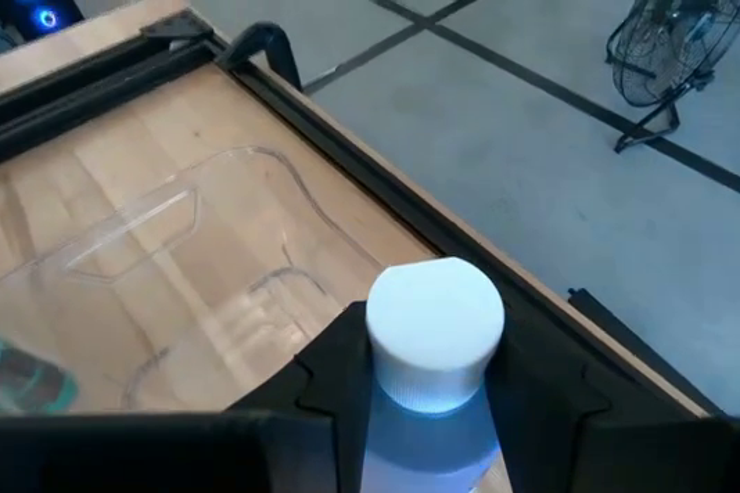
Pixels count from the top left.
1. If the arm must stay on the far side of the small green paint bottle at (38, 387) from the white cap at (435, 309), which side of the small green paint bottle at (38, 387) should it be on, right or left?
Left.
2. If an object sitting exactly at the photo's centre swapped places with the small green paint bottle at (38, 387), which way would the small green paint bottle at (38, 387) move, left or right?
Right.
